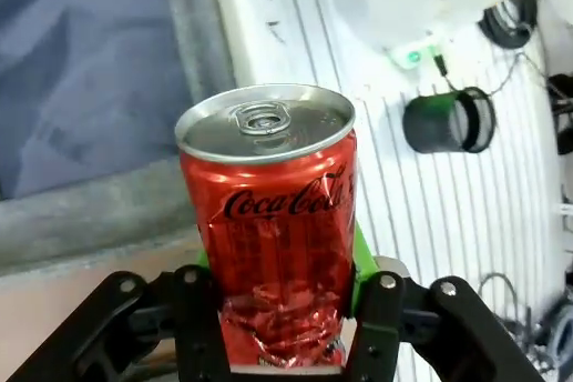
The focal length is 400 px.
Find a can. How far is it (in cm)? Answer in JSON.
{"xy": [269, 153], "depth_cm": 9.4}
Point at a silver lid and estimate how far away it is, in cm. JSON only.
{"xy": [269, 123], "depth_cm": 11.0}
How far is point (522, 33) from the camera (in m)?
0.58
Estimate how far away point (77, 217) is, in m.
0.26
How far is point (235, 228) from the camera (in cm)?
10.0
